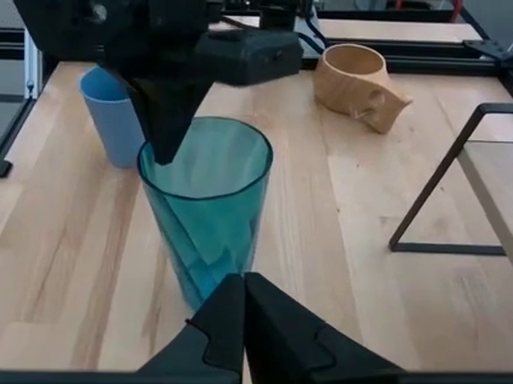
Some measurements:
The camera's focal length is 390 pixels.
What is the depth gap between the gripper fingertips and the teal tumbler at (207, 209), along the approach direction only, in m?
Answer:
Approx. 0.128m.
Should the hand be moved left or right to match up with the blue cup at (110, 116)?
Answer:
Going by the photo, left.
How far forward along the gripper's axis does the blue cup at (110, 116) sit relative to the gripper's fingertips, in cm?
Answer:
33.9cm or so.
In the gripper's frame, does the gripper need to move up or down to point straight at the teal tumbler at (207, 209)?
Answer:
You'd move down.
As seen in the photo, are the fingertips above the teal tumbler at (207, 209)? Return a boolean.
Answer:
False.
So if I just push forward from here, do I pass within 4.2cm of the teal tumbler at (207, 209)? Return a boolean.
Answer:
true
